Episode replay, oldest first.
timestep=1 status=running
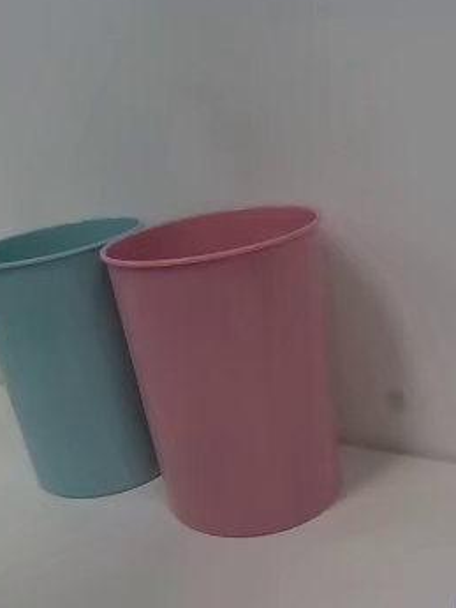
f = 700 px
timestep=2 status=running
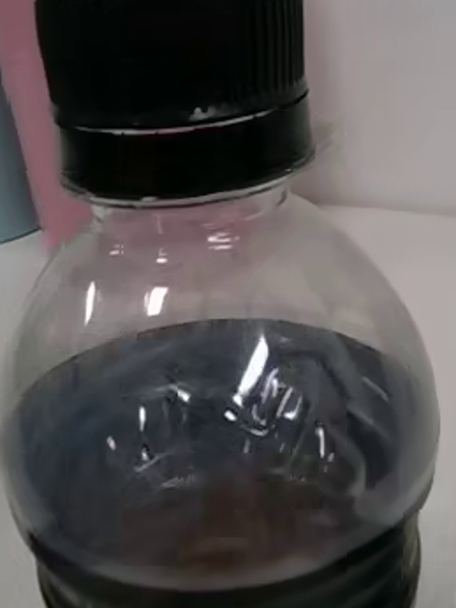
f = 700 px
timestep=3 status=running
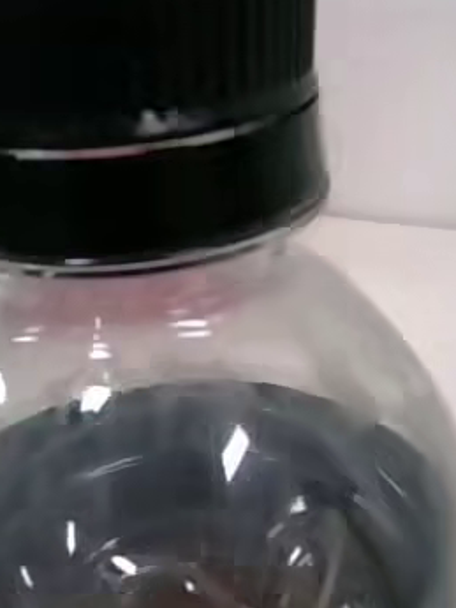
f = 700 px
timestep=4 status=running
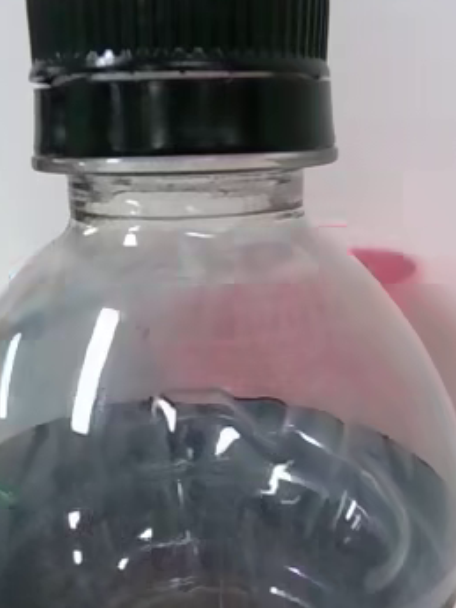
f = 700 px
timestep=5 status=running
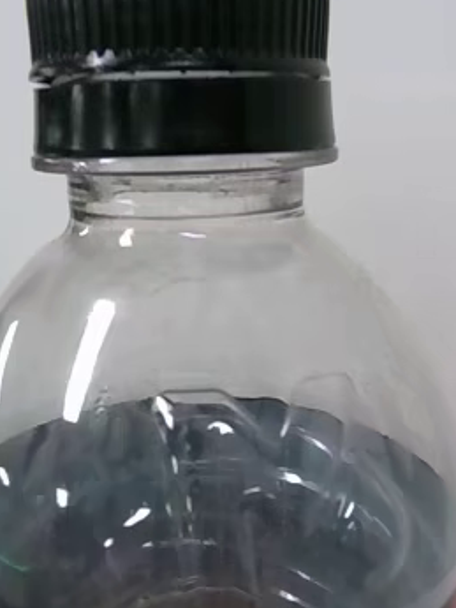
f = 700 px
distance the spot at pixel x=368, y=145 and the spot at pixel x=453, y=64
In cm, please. Roughly 5.4 cm
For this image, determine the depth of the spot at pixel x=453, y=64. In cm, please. Roughly 32.6 cm
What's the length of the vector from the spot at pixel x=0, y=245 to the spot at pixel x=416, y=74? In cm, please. Roughly 43.2 cm
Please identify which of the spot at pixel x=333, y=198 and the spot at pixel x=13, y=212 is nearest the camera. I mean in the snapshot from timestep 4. The spot at pixel x=333, y=198
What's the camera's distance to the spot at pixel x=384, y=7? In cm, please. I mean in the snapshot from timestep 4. Roughly 42.2 cm
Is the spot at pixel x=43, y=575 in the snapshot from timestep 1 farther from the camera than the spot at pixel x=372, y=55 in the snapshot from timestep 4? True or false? True
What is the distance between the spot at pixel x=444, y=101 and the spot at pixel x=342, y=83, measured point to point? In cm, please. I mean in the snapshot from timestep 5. Roughly 5.6 cm
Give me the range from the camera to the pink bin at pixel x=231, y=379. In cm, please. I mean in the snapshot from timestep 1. Roughly 47.5 cm
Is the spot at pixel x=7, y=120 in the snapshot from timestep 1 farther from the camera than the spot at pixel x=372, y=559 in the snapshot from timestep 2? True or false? True
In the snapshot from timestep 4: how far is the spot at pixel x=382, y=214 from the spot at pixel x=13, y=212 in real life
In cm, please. Roughly 38.6 cm
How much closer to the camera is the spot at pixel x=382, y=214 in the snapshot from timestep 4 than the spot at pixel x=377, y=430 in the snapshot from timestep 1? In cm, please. 14.5 cm
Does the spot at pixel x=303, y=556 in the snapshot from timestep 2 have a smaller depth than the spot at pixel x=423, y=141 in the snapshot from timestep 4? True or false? True
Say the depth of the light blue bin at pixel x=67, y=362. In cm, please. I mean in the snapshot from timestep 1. Roughly 56.3 cm
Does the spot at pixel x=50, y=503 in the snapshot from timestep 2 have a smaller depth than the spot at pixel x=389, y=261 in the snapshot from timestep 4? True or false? True
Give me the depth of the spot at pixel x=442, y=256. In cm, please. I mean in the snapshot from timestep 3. Roughly 42.3 cm
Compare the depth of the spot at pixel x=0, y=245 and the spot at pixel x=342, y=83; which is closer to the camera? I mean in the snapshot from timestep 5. The spot at pixel x=342, y=83
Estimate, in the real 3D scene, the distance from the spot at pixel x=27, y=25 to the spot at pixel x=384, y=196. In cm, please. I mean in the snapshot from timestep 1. Roughly 38.6 cm
